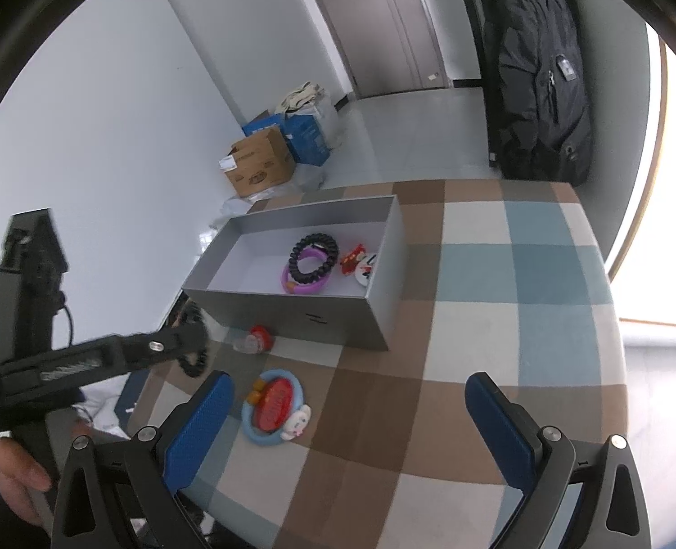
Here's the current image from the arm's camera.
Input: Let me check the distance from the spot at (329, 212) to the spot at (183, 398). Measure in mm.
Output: about 221 mm
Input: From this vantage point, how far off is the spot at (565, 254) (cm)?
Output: about 17.2 cm
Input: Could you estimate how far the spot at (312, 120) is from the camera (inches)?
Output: about 50.0 in
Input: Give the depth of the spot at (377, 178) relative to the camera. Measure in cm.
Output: about 113.9 cm
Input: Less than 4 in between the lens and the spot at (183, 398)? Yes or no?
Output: no
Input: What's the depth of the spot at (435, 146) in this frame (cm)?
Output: about 117.7 cm
